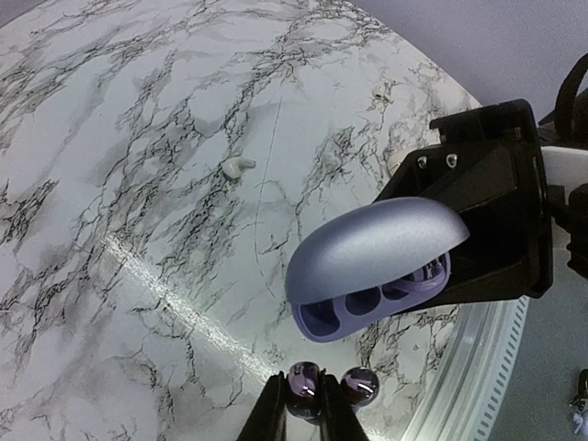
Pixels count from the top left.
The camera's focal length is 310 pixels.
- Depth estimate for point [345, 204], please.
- 29.4cm.
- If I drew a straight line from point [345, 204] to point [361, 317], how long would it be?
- 19.6cm.
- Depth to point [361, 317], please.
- 10.7cm.
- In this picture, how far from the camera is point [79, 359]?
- 17.4cm.
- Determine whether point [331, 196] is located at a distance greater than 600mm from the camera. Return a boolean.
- False
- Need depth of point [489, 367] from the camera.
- 28.7cm.
